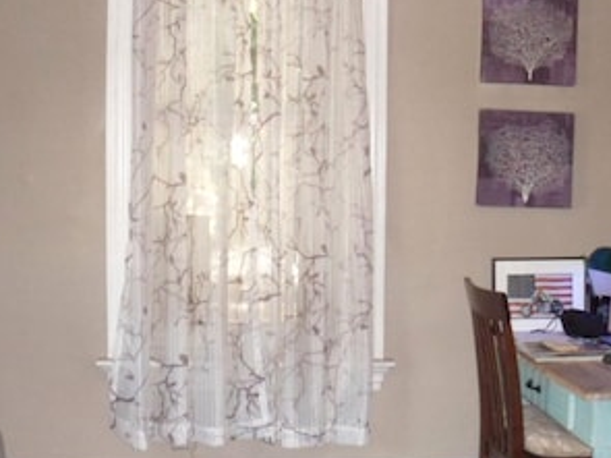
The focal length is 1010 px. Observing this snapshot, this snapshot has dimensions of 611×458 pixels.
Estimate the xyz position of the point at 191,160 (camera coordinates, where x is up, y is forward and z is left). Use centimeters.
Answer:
(24, 353, 40)

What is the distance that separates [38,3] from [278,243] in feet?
3.98

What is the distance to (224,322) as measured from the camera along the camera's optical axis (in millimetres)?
3547

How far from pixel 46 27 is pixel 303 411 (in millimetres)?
1645

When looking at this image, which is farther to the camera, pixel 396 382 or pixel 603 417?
pixel 396 382

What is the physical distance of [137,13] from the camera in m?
3.50

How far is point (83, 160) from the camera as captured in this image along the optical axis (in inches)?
144

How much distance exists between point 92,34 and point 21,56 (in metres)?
0.26

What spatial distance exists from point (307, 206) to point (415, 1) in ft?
2.82

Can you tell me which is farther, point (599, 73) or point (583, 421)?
point (599, 73)

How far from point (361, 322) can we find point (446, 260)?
0.42 m

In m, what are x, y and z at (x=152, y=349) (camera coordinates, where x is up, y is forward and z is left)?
(-0.42, 3.56, 0.54)

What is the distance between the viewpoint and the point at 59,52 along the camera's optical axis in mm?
3622

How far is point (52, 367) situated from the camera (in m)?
3.71

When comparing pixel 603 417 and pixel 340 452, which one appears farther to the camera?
pixel 340 452

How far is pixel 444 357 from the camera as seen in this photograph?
377 centimetres

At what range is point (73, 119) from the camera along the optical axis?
3638mm

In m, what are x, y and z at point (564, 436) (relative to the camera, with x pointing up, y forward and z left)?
(-0.63, 3.08, -0.79)

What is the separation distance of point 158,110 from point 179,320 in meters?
0.73

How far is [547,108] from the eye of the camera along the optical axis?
3.71 metres

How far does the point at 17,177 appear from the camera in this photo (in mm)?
3645
